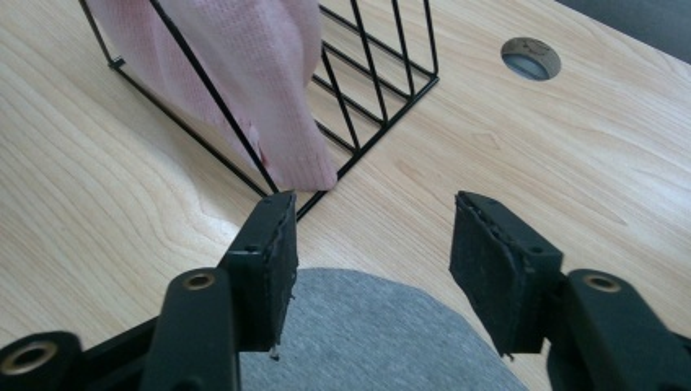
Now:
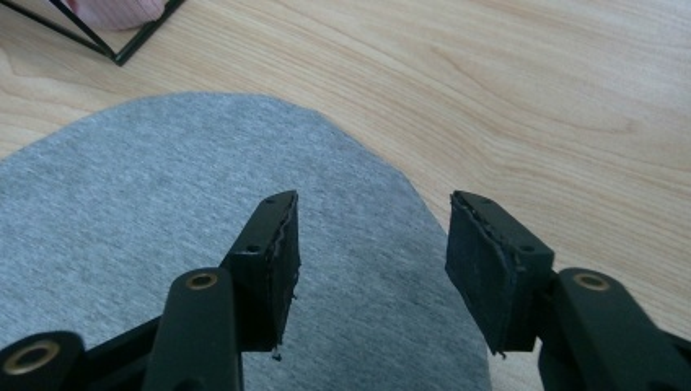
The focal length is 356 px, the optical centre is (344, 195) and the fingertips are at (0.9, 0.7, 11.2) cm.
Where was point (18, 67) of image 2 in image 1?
[206, 206]
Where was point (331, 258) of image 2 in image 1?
out of view
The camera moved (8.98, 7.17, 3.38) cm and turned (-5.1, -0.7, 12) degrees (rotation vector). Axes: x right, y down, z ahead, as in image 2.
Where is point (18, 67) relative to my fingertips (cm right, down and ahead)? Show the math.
Same point in image 1: (206, 206)
Lens distortion: small
With the camera's turn undone = (206, 206) rotated by (5.1, 0.7, -12) degrees = (213, 202)
Parallax in x = 213 - 18 = 195 px
Pixels from centre = 213 - 344 = -131 px
Depth = (focal length * move right - pixels from centre * move ahead) / parallax = (356 * 8.98 - (-131) * 3.38) / 195 = (3196.88 - (-442.78)) / 195 = 3639.66 / 195 = 18.7 cm
Right of the camera ~ -17.3 cm
Down from the camera ~ -6.8 cm
Offset = (right, down, depth) - fingertips = (-17.3, -6.8, 18.7) - (0.9, 0.7, 11.2) = (-18.2, -7.5, 7.5) cm
Between the fingers? no
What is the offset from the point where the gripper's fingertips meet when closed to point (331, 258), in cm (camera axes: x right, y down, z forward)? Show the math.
Same point in image 1: out of view, so can't triangulate
Depth by eye ~ 13.5 cm
Right of the camera = (x - centre x) * depth / focal length = (331 - 344) * 13.5 / 356 = -0.5 cm
Down from the camera = (y - centre y) * depth / focal length = (258 - 195) * 13.5 / 356 = 2.4 cm
Offset = (right, down, depth) - fingertips = (-0.5, 2.4, 13.5) - (0.9, 0.7, 11.2) = (-1.4, 1.7, 2.3) cm
Between the fingers? no
